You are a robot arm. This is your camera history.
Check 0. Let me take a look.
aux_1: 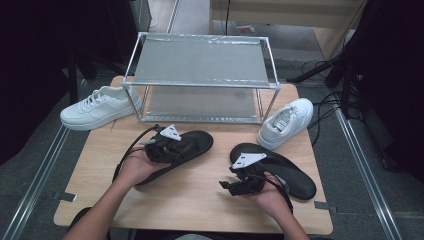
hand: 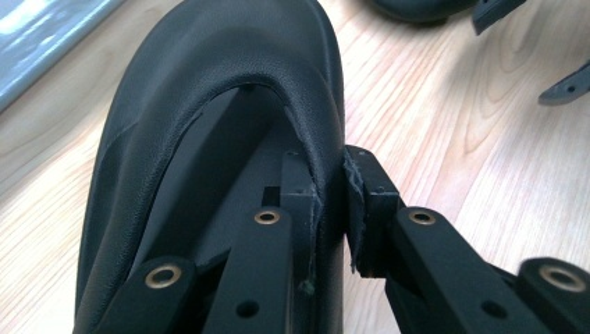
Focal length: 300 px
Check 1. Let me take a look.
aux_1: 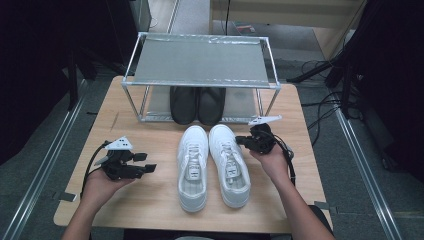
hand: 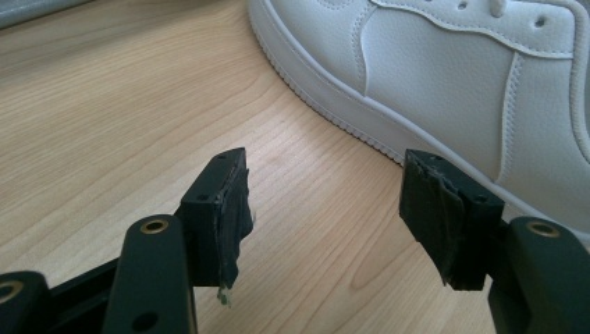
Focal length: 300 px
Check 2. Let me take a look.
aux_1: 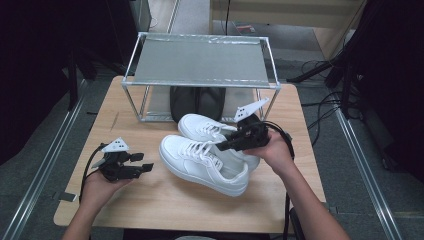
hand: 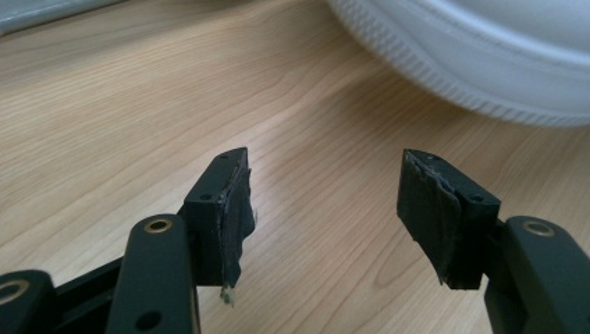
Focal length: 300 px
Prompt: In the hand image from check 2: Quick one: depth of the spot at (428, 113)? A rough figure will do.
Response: About 21 centimetres.

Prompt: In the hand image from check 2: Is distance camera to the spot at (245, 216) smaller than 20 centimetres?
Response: Yes.

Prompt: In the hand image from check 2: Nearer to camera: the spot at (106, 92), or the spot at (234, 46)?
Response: The spot at (106, 92).

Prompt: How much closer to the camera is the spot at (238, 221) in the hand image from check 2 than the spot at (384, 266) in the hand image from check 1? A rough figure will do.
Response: 7 centimetres.

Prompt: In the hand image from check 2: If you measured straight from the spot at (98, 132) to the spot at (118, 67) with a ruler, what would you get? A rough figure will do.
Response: About 5 centimetres.

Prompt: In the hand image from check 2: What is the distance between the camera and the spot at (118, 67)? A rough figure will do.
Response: About 18 centimetres.

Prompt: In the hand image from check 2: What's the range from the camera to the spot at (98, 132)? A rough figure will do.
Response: About 15 centimetres.

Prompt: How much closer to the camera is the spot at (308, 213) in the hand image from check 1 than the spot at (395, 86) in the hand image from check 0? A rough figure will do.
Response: 4 centimetres.

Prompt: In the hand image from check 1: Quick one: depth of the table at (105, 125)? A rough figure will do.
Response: About 16 centimetres.

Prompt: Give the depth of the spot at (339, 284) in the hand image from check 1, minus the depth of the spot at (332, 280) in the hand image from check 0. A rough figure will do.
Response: 6 centimetres.

